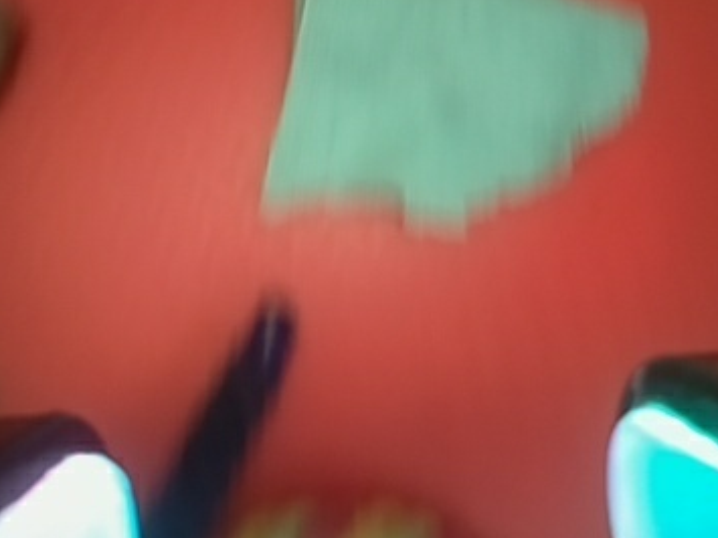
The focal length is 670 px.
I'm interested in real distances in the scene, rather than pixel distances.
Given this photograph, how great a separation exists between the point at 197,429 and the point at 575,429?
0.377 feet

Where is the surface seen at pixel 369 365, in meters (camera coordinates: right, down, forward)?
(0.003, 0.029, 0.203)

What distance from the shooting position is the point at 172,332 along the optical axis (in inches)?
7.83

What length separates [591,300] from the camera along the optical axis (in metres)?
0.21

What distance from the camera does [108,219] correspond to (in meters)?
0.20

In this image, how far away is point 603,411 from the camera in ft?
0.69

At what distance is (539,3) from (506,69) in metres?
0.03

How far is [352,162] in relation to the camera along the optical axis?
0.664 feet

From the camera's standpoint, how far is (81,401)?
0.20m

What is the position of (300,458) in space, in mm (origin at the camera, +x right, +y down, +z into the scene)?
(-17, 56, 202)

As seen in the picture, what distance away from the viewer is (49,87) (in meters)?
0.19

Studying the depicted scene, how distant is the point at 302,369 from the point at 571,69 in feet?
0.41

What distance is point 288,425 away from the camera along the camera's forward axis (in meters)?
0.20

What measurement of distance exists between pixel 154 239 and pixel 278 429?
0.07 metres

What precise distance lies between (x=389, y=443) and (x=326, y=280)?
5.3cm

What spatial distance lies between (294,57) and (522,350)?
114 millimetres

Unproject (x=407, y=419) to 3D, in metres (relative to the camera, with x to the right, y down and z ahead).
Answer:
(0.015, 0.046, 0.204)

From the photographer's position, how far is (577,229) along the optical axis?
209 mm
